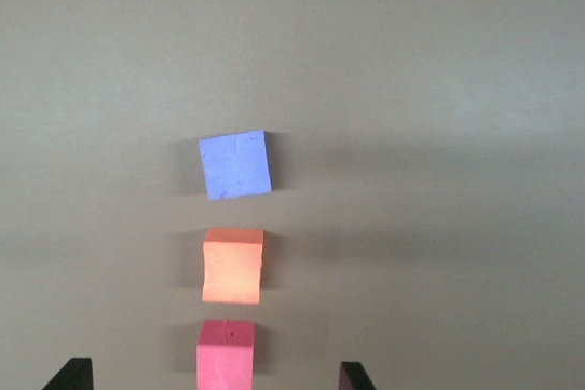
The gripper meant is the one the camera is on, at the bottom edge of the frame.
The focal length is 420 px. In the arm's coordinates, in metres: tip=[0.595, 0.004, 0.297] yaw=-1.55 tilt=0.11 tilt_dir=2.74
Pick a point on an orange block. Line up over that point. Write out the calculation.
Orange block: pixel (233, 265)
Going straight down, the gripper lands at: (244, 239)
Gap right in the image ~ -0.010 m
Gap up in the image ~ -0.024 m
Image right, in the arm's axes = (cos(yaw), sin(yaw)) = (cos(-1.55), sin(-1.55)) = (0.021, -1.000)
Image up, in the arm's axes = (-sin(yaw), cos(yaw)) = (1.000, 0.021)
Move = gap right * image right + gap up * image up = -0.010 * (0.021, -1.000) + (-0.024) * (1.000, 0.021) = (-0.024, 0.009) m
Goal = tip + move = (0.595, 0.004) + (-0.024, 0.009) = (0.571, 0.013) m
Distance to move = sqrt((-0.024)**2 + 0.009**2) = 0.026 m
Lined up to begin with (within 0.02 m)? 0.026 >= 0.02, so no
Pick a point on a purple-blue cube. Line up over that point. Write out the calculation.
Purple-blue cube: pixel (235, 164)
Going straight down, the gripper lands at: (244, 239)
Gap right in the image ~ -0.005 m
Gap up in the image ~ 0.076 m
Image right, in the arm's axes = (cos(yaw), sin(yaw)) = (cos(-1.55), sin(-1.55)) = (0.021, -1.000)
Image up, in the arm's axes = (-sin(yaw), cos(yaw)) = (1.000, 0.021)
Move = gap right * image right + gap up * image up = -0.005 * (0.021, -1.000) + 0.076 * (1.000, 0.021) = (0.076, 0.007) m
Goal = tip + move = (0.595, 0.004) + (0.076, 0.007) = (0.671, 0.011) m
Distance to move = sqrt(0.076**2 + 0.007**2) = 0.076 m
Lined up to begin with (within 0.02 m)? 0.076 >= 0.02, so no
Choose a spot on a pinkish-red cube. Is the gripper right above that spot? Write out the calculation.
Pinkish-red cube: pixel (225, 359)
Going straight down, the gripper lands at: (244, 239)
Gap right in the image ~ -0.023 m
Gap up in the image ~ -0.130 m
Image right, in the arm's axes = (cos(yaw), sin(yaw)) = (cos(-1.55), sin(-1.55)) = (0.021, -1.000)
Image up, in the arm's axes = (-sin(yaw), cos(yaw)) = (1.000, 0.021)
Move = gap right * image right + gap up * image up = -0.023 * (0.021, -1.000) + (-0.130) * (1.000, 0.021) = (-0.130, 0.020) m
Goal = tip + move = (0.595, 0.004) + (-0.130, 0.020) = (0.465, 0.024) m
Distance to move = sqrt((-0.130)**2 + 0.020**2) = 0.132 m
Lined up (within 0.02 m)? 0.132 >= 0.02, so no
